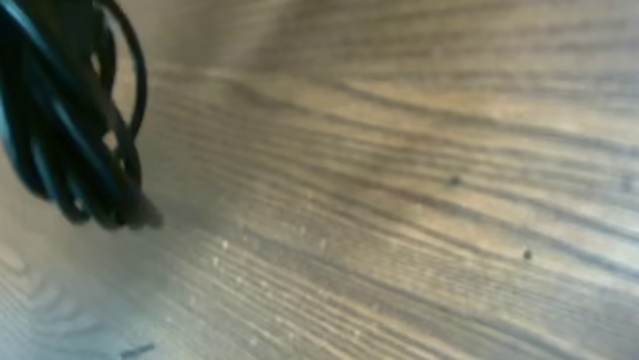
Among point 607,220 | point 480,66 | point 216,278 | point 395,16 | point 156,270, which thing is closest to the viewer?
point 607,220

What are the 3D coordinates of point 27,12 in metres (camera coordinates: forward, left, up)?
(0.139, 0.067, 0.039)

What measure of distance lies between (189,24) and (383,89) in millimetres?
148

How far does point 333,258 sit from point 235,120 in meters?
0.093

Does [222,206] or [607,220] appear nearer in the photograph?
[607,220]

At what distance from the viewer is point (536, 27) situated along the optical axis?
0.662 ft

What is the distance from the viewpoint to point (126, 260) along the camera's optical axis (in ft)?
1.202

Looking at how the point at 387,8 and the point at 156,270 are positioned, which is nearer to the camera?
the point at 387,8

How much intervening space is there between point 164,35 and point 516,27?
219mm

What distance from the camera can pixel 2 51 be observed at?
14.0 cm

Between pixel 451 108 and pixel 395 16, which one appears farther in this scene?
pixel 395 16

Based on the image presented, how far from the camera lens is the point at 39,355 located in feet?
1.446

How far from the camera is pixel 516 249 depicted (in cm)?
20.0

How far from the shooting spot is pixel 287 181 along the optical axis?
274 millimetres

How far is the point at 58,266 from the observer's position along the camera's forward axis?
431mm

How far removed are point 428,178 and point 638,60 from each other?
75 millimetres

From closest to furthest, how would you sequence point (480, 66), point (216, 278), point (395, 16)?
point (480, 66) < point (395, 16) < point (216, 278)

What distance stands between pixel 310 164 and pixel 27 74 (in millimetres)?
139

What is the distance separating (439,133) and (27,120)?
13.6 centimetres

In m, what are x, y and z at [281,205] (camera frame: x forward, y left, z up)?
(0.276, 0.017, -0.011)

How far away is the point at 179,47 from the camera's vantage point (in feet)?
1.137

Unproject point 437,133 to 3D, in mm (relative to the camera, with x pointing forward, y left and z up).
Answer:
(223, -41, 16)

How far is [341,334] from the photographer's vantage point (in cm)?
24.5
